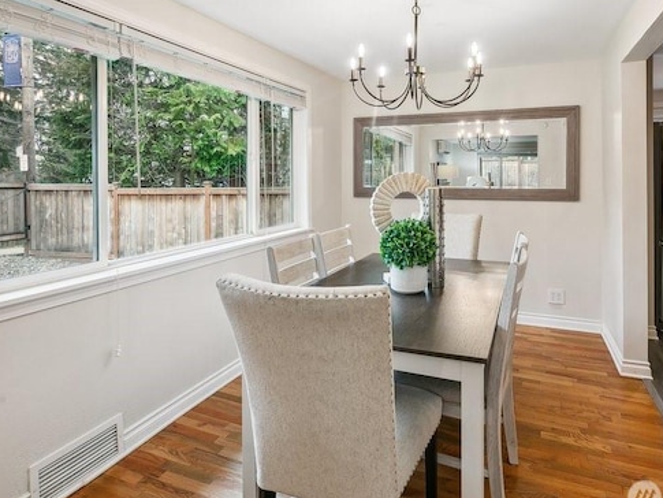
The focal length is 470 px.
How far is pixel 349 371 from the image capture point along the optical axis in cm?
113

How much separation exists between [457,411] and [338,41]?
8.71ft

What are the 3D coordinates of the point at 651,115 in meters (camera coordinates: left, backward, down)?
(-2.26, -3.16, -0.94)

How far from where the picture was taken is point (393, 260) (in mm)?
2056

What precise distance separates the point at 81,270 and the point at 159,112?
39.5 inches

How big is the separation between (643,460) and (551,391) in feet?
2.33

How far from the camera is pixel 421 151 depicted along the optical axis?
4330 millimetres

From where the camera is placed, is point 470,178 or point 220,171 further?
point 470,178

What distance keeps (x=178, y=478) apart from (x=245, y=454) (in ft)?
1.79

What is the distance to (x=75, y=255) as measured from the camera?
2.27m

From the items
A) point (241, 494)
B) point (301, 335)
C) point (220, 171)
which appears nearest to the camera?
point (301, 335)

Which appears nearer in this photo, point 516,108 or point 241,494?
point 241,494

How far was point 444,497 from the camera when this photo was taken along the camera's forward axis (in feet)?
6.19

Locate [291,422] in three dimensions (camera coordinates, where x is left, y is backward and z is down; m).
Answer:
(0.10, -1.26, 0.46)

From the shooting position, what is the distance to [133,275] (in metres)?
2.39

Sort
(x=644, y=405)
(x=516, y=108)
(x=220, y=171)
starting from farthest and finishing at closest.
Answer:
(x=516, y=108) → (x=220, y=171) → (x=644, y=405)

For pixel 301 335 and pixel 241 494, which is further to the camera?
pixel 241 494

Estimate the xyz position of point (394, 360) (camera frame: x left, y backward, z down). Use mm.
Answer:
(-201, -1473, 353)

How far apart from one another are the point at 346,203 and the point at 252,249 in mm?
1581

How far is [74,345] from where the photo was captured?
2.10 metres

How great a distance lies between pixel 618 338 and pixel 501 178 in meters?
1.63

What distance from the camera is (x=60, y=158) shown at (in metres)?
2.18

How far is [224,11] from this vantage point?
2789 millimetres
